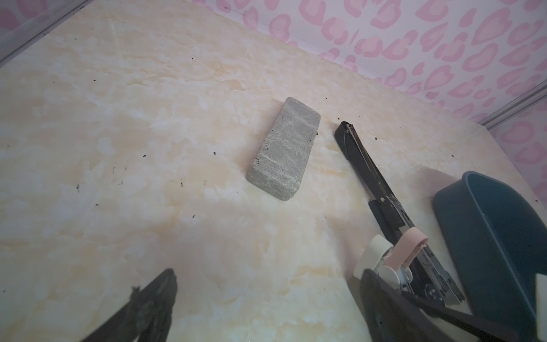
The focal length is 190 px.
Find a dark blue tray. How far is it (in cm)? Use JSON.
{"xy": [475, 222], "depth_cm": 28.0}
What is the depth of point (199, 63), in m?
0.34
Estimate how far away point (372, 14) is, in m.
0.47
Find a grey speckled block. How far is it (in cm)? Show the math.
Location: (276, 171)
Opposite edges: (266, 137), (307, 159)
Size in the image = √((307 − 266)² + (159 − 137)²) = 47 px
True size ≈ 6.3 cm
Depth = focal length × true size ÷ size in the image = 190 × 6.3 ÷ 47 = 25.5 cm
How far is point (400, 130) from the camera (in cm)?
45.8
